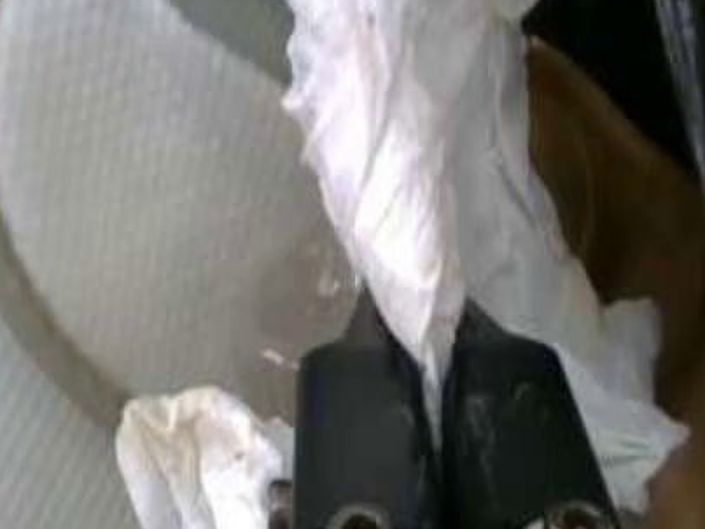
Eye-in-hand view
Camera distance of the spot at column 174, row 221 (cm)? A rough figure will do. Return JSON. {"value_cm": 21}
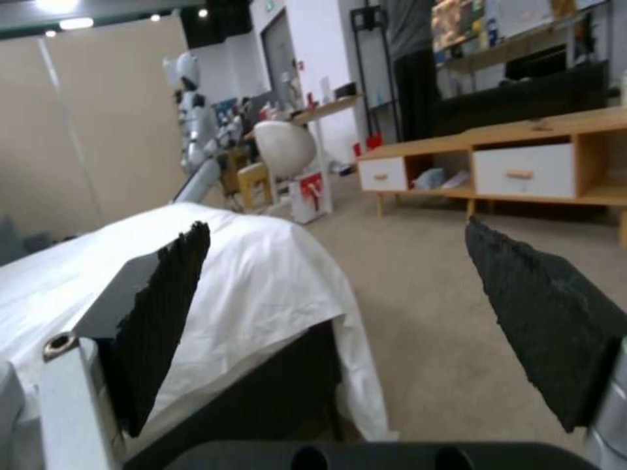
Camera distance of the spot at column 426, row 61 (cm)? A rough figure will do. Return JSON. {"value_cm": 287}
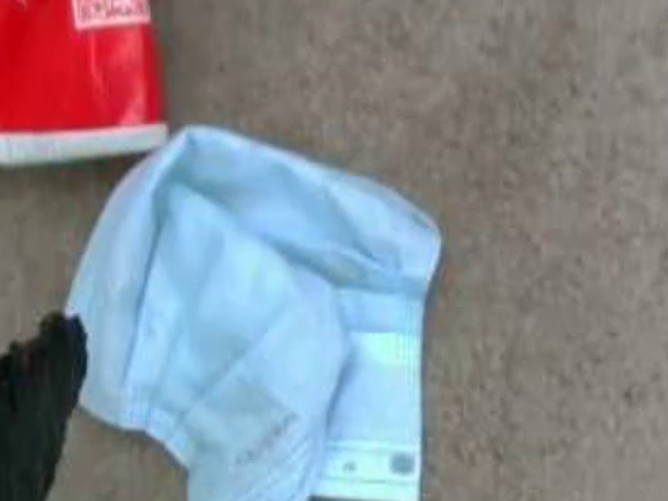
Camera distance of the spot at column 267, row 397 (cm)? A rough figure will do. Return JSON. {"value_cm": 26}
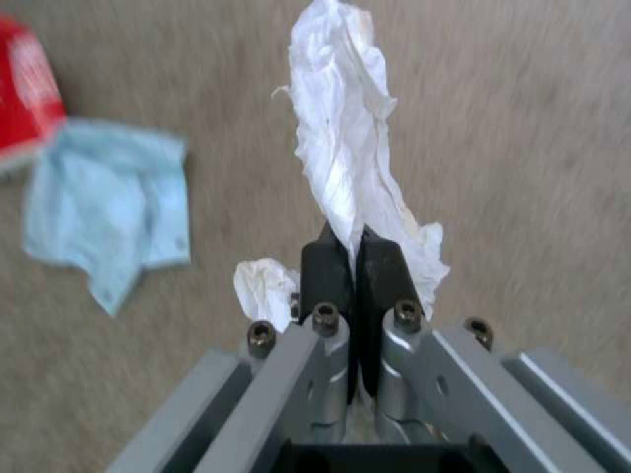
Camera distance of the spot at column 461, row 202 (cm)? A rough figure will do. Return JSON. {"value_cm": 24}
